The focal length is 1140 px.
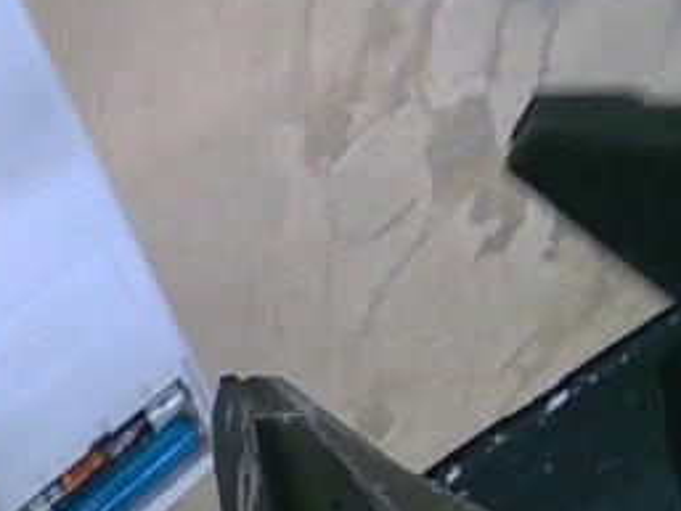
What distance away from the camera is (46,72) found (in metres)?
0.197

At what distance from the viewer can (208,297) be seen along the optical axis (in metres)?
0.261

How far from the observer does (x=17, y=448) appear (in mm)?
215

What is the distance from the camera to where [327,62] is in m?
0.267

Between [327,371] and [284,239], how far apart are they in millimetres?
40

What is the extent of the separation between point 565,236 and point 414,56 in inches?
3.31

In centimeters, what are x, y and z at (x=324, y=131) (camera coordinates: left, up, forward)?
(0.5, 2.9, 27.2)

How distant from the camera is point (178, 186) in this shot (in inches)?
9.71

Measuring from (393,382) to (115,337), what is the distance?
0.106 m

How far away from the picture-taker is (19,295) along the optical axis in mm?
205

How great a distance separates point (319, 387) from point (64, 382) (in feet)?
0.290

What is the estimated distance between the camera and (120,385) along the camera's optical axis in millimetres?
228

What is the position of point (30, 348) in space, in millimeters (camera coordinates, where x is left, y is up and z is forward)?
(58, -18, 210)

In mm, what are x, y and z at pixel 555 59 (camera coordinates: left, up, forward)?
(-54, 52, 321)

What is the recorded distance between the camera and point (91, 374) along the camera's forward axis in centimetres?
22.2

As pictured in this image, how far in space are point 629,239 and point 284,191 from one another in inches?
4.91

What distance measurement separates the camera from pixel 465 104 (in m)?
0.302
